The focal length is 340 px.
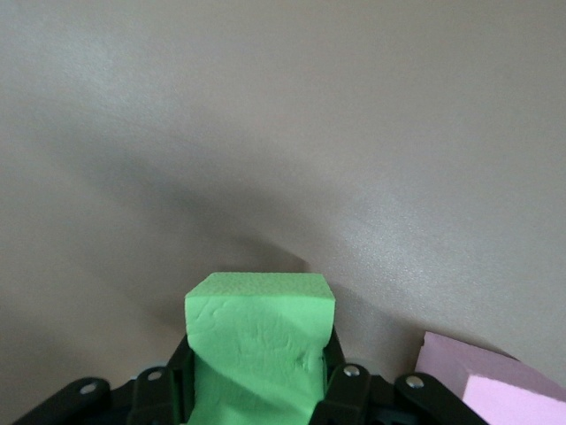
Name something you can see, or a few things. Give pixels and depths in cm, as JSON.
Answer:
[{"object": "green block", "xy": [260, 341], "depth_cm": 13.2}]

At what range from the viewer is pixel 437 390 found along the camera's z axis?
102 mm

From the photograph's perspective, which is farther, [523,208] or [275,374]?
[523,208]

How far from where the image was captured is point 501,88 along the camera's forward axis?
20.5 cm

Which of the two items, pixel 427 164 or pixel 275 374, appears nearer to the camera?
pixel 275 374

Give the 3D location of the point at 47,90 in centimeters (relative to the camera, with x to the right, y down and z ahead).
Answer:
(-15.8, -8.2, 22.5)

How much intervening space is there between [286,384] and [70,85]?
0.227m

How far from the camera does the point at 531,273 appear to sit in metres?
0.202

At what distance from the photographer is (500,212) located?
0.668ft

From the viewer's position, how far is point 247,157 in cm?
21.5

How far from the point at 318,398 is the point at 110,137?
19.7 cm

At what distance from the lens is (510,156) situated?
0.204m

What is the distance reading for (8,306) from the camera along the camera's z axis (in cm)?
22.4

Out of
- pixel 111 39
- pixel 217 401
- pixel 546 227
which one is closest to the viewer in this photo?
pixel 217 401

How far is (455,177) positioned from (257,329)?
0.151 meters

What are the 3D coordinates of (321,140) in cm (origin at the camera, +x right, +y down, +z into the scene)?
(2.2, -4.6, 21.2)

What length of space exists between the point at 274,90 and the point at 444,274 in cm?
15.4

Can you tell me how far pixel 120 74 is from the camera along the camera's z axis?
0.222m
